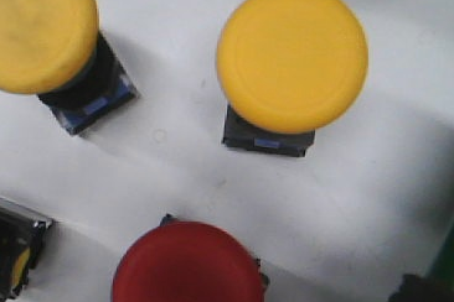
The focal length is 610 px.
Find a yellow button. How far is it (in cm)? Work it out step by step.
Position in the image: (292, 52)
Edge pixels: (217, 58), (366, 58)
Apparent size = 366 - 217 = 149 px
Physical size ~ 3.7 cm
Distance = focal length * physical size / apparent size = 610 * 3.7 / 149 = 15.1 cm
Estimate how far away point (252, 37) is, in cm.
15.4
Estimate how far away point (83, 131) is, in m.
0.232
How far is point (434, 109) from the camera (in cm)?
22.3
